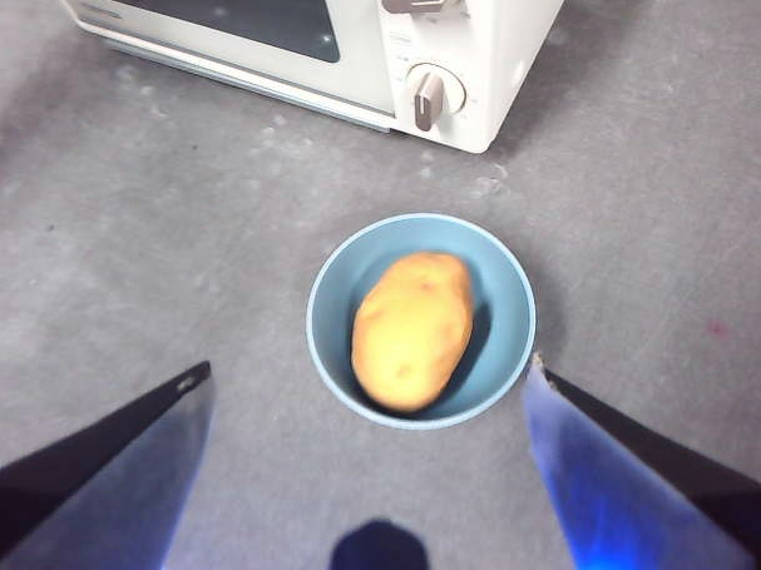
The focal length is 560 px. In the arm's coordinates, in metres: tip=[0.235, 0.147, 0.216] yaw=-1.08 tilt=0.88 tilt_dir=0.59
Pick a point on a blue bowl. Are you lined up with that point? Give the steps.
Blue bowl: pixel (507, 278)
Going straight down, the gripper lands at: (408, 492)
Gap right in the image: about 0.060 m
Gap up in the image: about 0.105 m
Image right, in the arm's axes = (cos(yaw), sin(yaw)) = (cos(-1.08), sin(-1.08)) = (0.471, -0.882)
Image up, in the arm's axes = (-sin(yaw), cos(yaw)) = (0.882, 0.471)
Move = gap right * image right + gap up * image up = 0.060 * (0.471, -0.882) + 0.105 * (0.882, 0.471) = (0.121, -0.003) m
Target = tip + move = (0.235, 0.147) + (0.121, -0.003) = (0.356, 0.144) m
Distance to move = sqrt(0.121^2 + (-0.003)^2) = 0.121 m
Lined up (within 0.02 m)? 0.121 >= 0.02, so no
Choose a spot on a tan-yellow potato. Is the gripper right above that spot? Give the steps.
Tan-yellow potato: pixel (413, 330)
Going straight down, the gripper lands at: (408, 492)
Gap right in the image: about 0.006 m
Gap up in the image: about 0.071 m
Image right, in the arm's axes = (cos(yaw), sin(yaw)) = (cos(-1.08), sin(-1.08)) = (0.471, -0.882)
Image up, in the arm's axes = (-sin(yaw), cos(yaw)) = (0.882, 0.471)
Move = gap right * image right + gap up * image up = 0.006 * (0.471, -0.882) + 0.071 * (0.882, 0.471) = (0.065, 0.028) m
Target = tip + move = (0.235, 0.147) + (0.065, 0.028) = (0.300, 0.175) m
Distance to move = sqrt(0.065^2 + 0.028^2) = 0.071 m
Lined up (within 0.02 m)? 0.071 >= 0.02, so no
